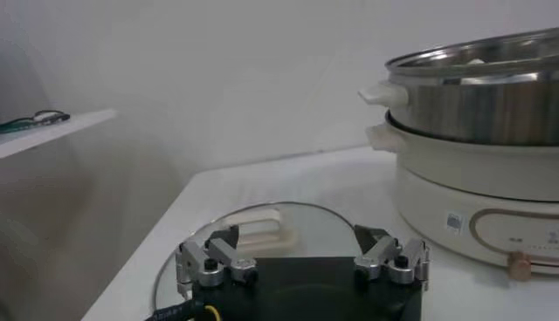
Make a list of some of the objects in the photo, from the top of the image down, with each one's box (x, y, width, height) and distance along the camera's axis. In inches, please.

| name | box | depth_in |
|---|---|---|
| stainless steel steamer pot | [360, 28, 199, 118] | 9.5 |
| white electric cooker | [360, 29, 199, 251] | 10.5 |
| white shelf | [0, 109, 116, 50] | 16.1 |
| black cable | [0, 110, 71, 23] | 21.8 |
| glass pot lid | [152, 201, 209, 109] | 15.6 |

